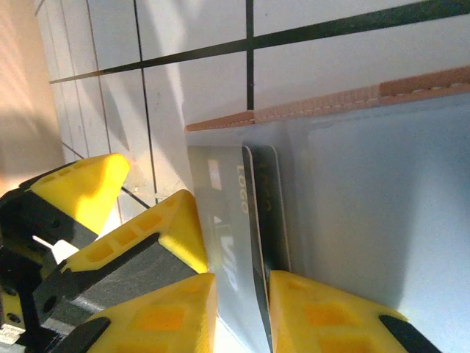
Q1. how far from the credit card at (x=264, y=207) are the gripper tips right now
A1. 0.027 meters from the fingertips.

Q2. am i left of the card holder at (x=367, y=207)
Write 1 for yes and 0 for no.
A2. 1

